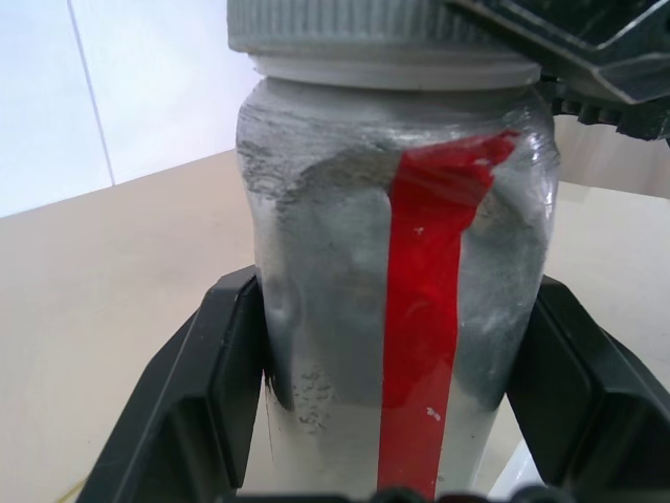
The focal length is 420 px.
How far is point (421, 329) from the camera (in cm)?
6.3
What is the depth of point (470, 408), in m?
0.074
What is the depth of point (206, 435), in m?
0.063
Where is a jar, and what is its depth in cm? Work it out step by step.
Location: (345, 314)
Endpoints: (256, 253), (551, 231)
Apparent size = √((551 − 256)² + (253 − 231)²) = 296 px
True size ≈ 4.6 cm
Distance from the camera = focal length × true size ÷ apparent size = 420 × 4.6 ÷ 296 = 6.5 cm
